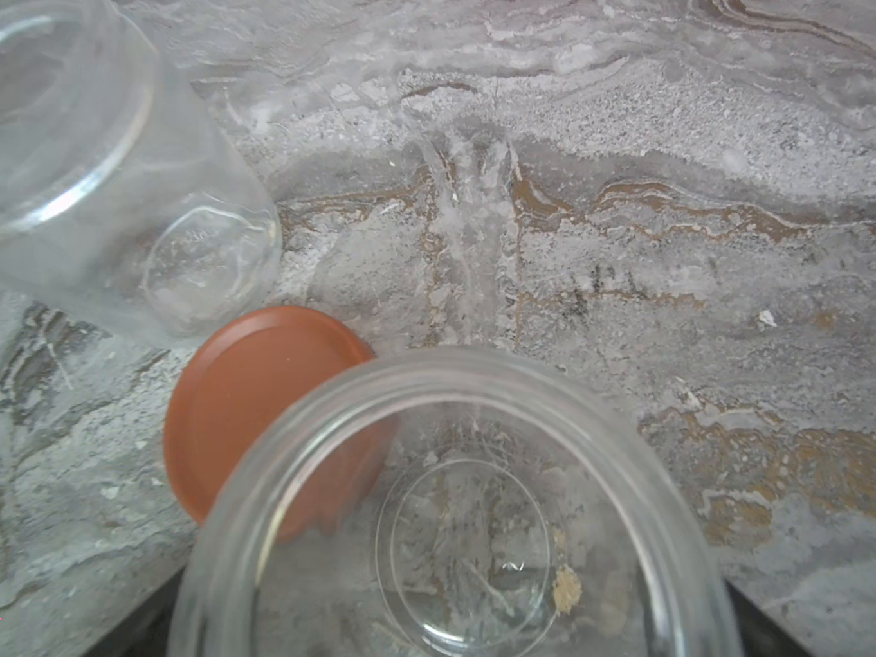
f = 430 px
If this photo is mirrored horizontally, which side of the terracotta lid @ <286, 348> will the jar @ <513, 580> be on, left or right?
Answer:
left
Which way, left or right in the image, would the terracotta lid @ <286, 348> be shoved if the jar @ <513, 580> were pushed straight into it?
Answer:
left
